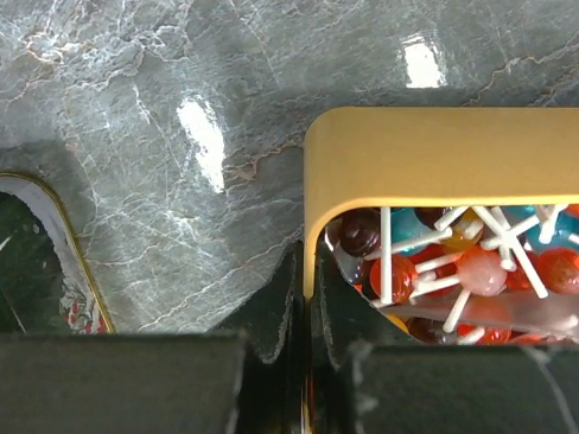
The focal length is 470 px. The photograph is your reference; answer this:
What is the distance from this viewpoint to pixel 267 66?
0.14m

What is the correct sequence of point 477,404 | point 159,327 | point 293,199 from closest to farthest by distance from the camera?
point 477,404 < point 293,199 < point 159,327

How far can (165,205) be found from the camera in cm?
15.6

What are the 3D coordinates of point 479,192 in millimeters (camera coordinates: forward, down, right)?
(97, -5, 41)

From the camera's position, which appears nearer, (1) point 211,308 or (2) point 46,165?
(2) point 46,165

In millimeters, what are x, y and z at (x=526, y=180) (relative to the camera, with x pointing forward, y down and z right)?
(100, -8, 53)

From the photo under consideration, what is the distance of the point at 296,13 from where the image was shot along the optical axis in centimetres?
13.2

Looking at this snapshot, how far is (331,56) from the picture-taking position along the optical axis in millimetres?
137

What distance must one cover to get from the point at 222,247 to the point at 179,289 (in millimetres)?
23

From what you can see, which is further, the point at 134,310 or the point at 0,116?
the point at 134,310

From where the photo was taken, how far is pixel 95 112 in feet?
0.47

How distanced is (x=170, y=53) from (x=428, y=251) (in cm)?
9.9

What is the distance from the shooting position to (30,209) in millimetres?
140

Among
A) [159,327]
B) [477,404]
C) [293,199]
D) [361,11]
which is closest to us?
[477,404]

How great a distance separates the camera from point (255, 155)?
150mm

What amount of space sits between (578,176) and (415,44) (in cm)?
6.1

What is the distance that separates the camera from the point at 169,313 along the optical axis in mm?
174

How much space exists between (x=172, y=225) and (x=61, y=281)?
3.7 cm

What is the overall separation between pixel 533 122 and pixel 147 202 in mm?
122

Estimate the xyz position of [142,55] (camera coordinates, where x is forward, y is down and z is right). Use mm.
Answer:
(136, -48, -43)

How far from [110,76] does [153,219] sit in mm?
48

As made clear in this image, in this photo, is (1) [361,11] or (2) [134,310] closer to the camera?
(1) [361,11]

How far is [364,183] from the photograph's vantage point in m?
0.10
